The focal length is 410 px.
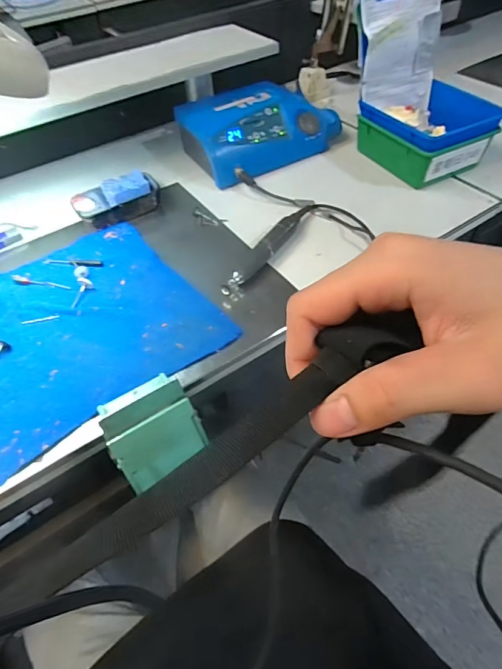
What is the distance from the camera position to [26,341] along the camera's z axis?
18.68 inches

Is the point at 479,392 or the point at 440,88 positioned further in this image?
the point at 440,88

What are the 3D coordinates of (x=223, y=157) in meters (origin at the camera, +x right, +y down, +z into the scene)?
(-0.044, -0.281, 0.646)

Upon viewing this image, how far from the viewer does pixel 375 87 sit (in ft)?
2.181

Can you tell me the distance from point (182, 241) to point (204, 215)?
2.58 inches

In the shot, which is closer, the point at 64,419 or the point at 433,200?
the point at 64,419

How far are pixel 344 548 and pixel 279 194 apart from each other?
0.914 metres

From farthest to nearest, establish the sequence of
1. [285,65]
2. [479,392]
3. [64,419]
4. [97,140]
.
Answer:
[285,65] → [97,140] → [64,419] → [479,392]

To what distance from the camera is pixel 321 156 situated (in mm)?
728

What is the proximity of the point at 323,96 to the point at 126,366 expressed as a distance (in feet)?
2.438

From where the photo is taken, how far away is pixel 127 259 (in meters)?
0.559

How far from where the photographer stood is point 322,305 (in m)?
0.170

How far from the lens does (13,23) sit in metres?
1.414

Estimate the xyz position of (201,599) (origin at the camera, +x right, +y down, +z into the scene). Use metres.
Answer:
(-0.058, 0.311, 0.479)

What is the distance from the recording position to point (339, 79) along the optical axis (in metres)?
0.940

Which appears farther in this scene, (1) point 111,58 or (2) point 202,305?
(1) point 111,58

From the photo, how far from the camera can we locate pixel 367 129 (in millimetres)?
675

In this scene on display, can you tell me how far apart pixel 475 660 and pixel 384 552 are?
0.274 meters

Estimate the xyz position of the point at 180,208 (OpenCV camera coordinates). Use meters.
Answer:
(-0.110, -0.197, 0.636)

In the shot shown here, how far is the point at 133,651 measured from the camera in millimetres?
454

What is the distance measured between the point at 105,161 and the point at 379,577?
3.784 ft

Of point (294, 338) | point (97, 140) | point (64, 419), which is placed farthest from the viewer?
point (97, 140)

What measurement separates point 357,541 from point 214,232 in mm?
921
